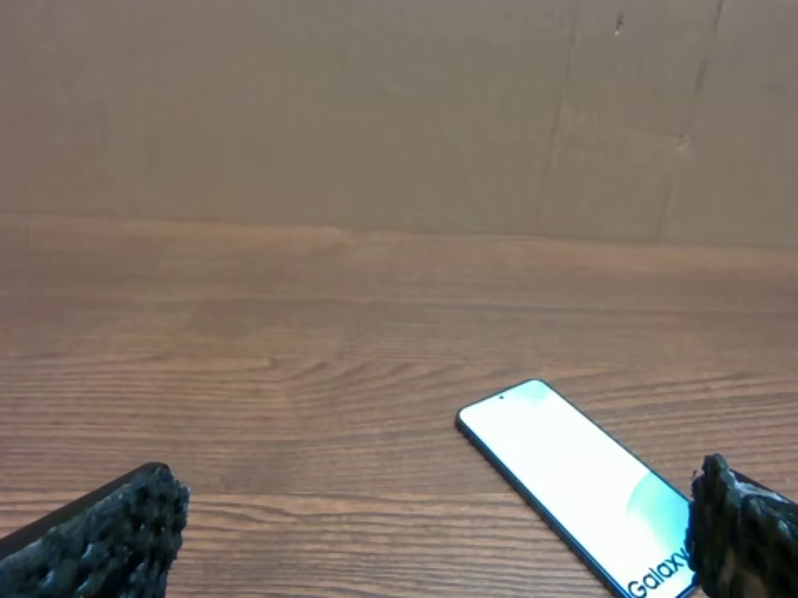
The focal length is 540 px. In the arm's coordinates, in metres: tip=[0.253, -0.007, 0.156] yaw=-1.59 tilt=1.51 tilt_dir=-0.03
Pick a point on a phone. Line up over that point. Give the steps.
Phone: pixel (604, 500)
Going straight down, the gripper lands: below the image
Offset right in the image ≈ 0.106 m
Offset up in the image ≈ 0.139 m
Image right, in the arm's axes = (cos(yaw), sin(yaw)) = (cos(-1.59), sin(-1.59)) = (-0.019, -1.000)
Image up, in the arm's axes = (-sin(yaw), cos(yaw)) = (1.000, -0.019)
Move = offset right × image right + offset up × image up = 0.106 × (-0.019, -1.000) + 0.139 × (1.000, -0.019) = (0.137, -0.109) m
Target = tip + move = (0.253, -0.007) + (0.137, -0.109) = (0.390, -0.116) m
Length of the move = √(0.137² + (-0.109)²) = 0.175 m
Already lined up (within 0.02 m)? 0.175 ≥ 0.02, so no
